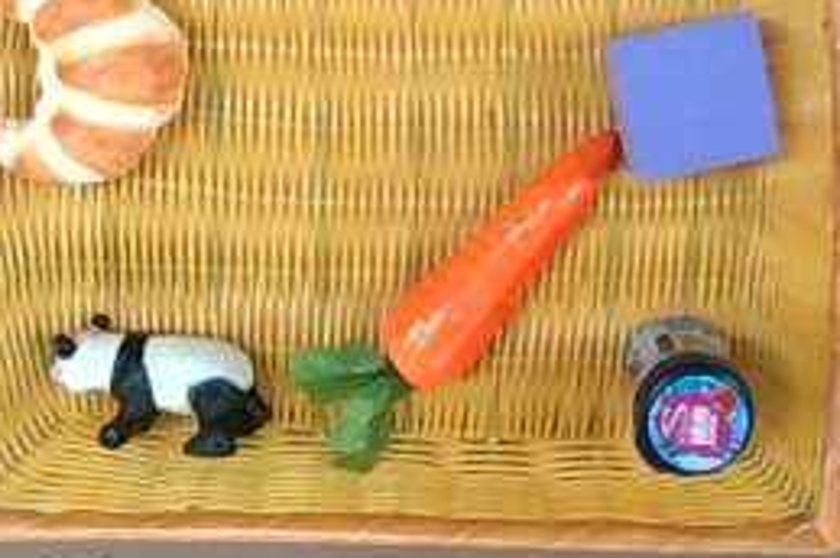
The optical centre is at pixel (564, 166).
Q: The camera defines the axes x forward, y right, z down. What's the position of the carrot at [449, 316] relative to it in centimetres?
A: (54.5, -5.0, 6.5)
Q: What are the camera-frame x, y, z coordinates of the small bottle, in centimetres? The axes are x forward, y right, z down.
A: (50.6, 5.3, 9.9)
